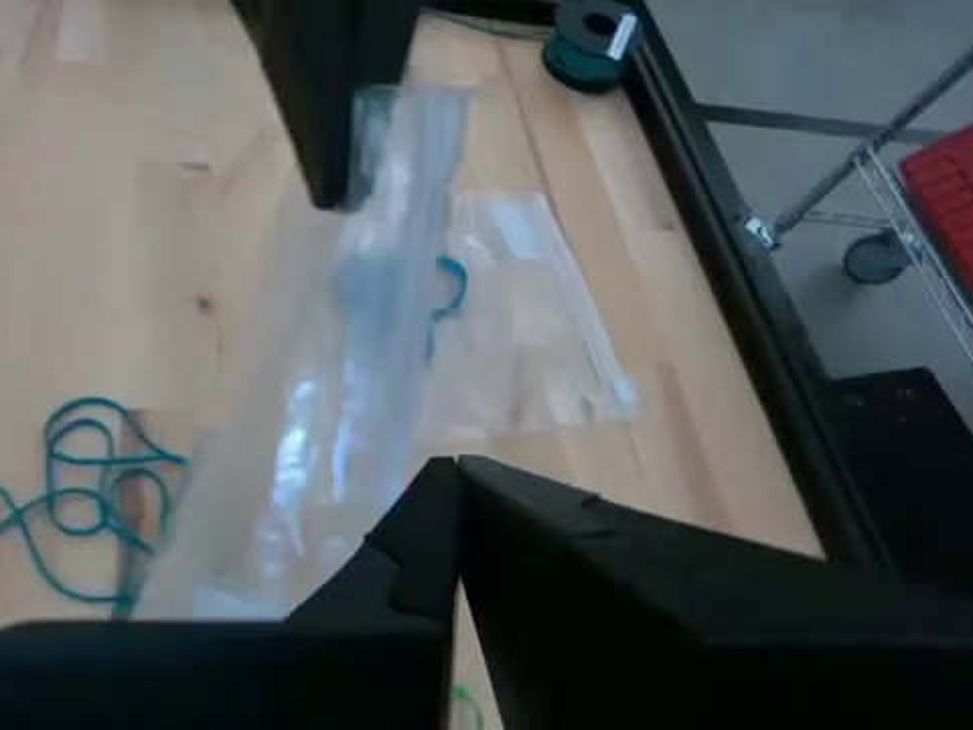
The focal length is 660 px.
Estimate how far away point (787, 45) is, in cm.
205.3
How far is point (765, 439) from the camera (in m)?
0.379
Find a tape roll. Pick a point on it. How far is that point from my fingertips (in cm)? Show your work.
Where the fingertips would meet: at (454, 480), depth ≈ 10.9 cm
Tape roll: at (592, 41), depth ≈ 47.3 cm
Forward = object depth - fingertip depth = 47.3 - 10.9 = 36.4 cm
Right of the fingertips ≈ 13.7 cm
Down from the fingertips ≈ -25.6 cm
Straight-line distance = √(forward² + right² + down²) = √(36.4² + 13.7² + (-25.6)²) = 46.6 cm
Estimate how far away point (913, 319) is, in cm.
152.3
